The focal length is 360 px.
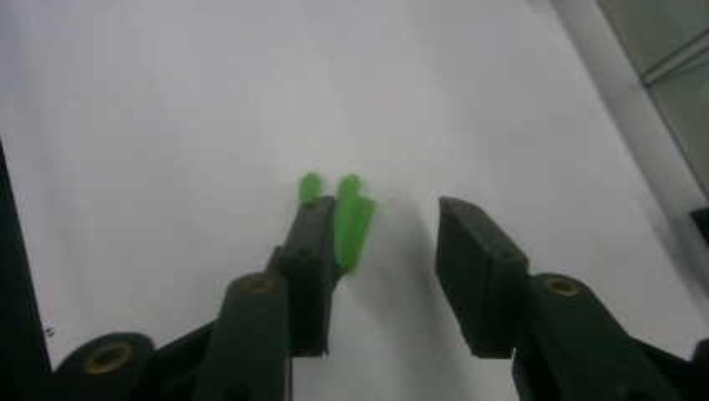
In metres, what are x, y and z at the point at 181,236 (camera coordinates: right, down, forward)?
(-0.060, 0.012, 0.125)

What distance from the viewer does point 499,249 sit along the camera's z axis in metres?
0.072

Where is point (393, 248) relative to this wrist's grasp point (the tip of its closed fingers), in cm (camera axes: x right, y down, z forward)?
(0.5, 0.9, 1.0)

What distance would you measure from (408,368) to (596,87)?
117 mm

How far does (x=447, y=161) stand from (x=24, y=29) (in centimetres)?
16.8

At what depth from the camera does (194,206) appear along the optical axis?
12.7 cm

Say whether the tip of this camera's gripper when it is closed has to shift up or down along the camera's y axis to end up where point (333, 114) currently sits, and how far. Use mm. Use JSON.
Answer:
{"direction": "up", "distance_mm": 37}

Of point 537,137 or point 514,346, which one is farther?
point 537,137

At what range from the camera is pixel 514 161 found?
0.412 feet

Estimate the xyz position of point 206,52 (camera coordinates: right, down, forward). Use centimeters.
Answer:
(-5.5, -5.6, 13.6)

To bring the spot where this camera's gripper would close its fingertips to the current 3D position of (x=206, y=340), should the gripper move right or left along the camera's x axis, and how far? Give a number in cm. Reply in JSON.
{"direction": "left", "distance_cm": 3.5}

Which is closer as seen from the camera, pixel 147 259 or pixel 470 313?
pixel 470 313

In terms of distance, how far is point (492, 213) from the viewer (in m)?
0.123

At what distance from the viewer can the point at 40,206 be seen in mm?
128

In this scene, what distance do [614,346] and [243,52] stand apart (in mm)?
138

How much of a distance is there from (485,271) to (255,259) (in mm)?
79

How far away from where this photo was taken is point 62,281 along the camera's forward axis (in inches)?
4.88

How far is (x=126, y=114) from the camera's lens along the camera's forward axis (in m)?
0.133

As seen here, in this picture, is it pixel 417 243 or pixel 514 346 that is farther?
pixel 417 243

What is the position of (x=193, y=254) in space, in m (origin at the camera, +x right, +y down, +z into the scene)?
(-0.055, 0.019, 0.124)

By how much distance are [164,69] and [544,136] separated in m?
0.140

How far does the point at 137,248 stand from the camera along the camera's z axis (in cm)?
12.5

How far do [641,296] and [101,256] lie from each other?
18.1cm

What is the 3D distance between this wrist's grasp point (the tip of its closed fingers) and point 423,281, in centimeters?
2.6

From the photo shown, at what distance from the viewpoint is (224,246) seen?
124 mm
